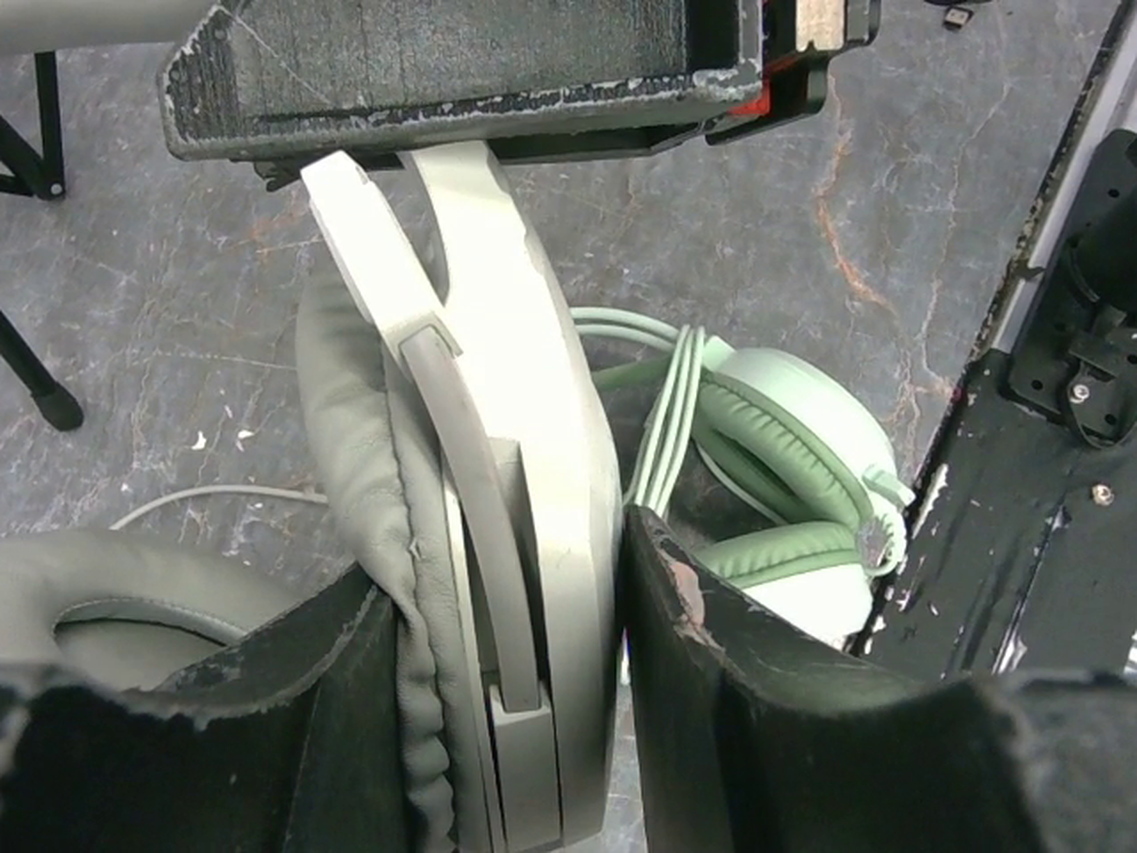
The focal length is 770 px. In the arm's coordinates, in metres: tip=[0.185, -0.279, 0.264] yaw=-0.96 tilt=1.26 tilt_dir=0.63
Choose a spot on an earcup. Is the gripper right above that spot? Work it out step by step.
Earcup: at (373, 448)
Going straight down, the gripper lands at: (529, 524)
Offset right in the image: about -0.020 m
Offset up in the image: about 0.001 m
Image right, in the arm's axes = (cos(yaw), sin(yaw)) = (cos(-0.96), sin(-0.96)) = (0.574, -0.819)
Image up, in the arm's axes = (-sin(yaw), cos(yaw)) = (0.819, 0.574)
Move = offset right * image right + offset up * image up = -0.020 * (0.574, -0.819) + 0.001 * (0.819, 0.574) = (-0.011, 0.017) m
Goal = tip + move = (0.185, -0.279) + (-0.011, 0.017) = (0.174, -0.262) m
Length of the move = sqrt((-0.011)^2 + 0.017^2) = 0.02025 m
Lined up (within 0.02 m)? 0.02025 >= 0.02, so no
